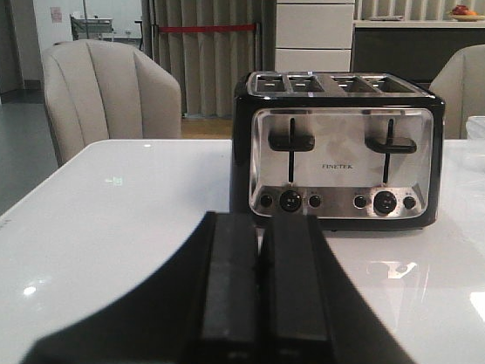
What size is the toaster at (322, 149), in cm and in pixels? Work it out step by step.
Actual size ≈ 24.6 cm
Endpoints: (233, 146), (441, 154)
Size in pixels = √((441 − 233)² + (154 − 146)²) = 208 px
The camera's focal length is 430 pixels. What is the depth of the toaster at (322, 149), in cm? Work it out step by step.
Distance from the camera = focal length × actual size / size in pixels = 430 × 24.6 / 208 = 50.9 cm
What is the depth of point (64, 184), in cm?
68.6
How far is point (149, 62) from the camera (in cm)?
161.5
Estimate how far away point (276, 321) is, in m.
0.074
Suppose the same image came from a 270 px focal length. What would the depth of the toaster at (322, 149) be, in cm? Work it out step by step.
Distance from the camera = focal length × actual size / size in pixels = 270 × 24.6 / 208 = 31.9 cm
